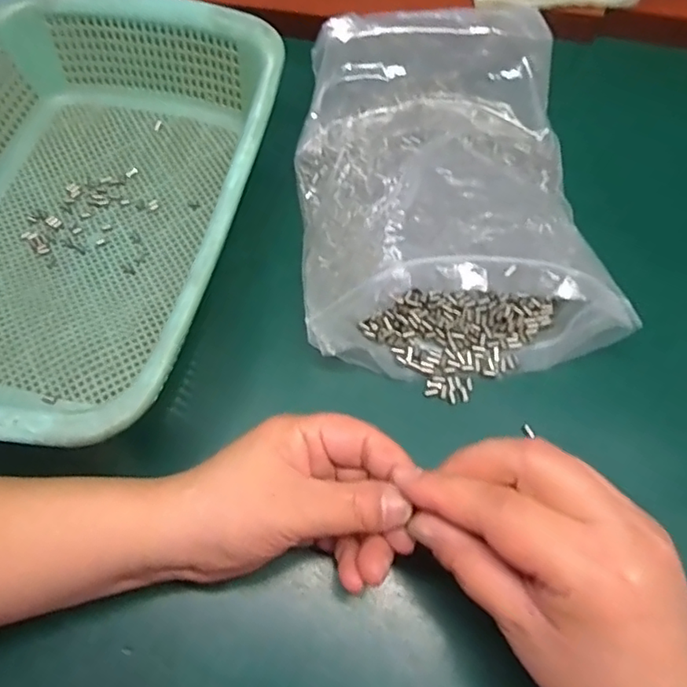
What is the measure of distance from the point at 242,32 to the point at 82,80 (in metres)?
0.149

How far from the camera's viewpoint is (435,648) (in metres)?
0.286

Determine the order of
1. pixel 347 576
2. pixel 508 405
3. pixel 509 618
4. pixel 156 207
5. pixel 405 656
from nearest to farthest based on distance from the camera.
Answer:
pixel 509 618
pixel 347 576
pixel 405 656
pixel 508 405
pixel 156 207

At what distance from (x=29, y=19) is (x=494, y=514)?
416 millimetres

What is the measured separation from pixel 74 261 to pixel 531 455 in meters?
0.302

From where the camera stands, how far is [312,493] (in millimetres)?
248

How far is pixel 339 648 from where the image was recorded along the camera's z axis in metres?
0.283

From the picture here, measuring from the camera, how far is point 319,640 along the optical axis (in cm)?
28.5

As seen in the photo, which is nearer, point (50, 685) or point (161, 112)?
point (50, 685)

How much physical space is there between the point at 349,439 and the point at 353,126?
233 mm

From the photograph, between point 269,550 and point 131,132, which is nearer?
point 269,550

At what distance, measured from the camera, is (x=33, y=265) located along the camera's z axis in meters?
0.360

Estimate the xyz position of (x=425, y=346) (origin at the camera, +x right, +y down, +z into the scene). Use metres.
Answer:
(0.047, 0.000, 0.347)

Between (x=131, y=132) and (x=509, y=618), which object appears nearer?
(x=509, y=618)

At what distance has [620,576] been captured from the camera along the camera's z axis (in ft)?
0.659

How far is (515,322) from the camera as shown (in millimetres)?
356

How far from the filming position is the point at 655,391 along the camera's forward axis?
1.159 feet

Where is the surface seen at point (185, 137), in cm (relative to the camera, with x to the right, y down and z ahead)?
(-11.8, -15.3, 39.8)

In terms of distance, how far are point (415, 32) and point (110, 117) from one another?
0.231 metres

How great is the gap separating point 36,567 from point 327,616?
0.138 metres

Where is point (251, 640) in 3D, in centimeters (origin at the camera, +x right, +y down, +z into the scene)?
(-4.6, 14.2, 28.3)

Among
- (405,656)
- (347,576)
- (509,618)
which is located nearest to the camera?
(509,618)

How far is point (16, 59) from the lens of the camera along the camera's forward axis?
36.4 cm
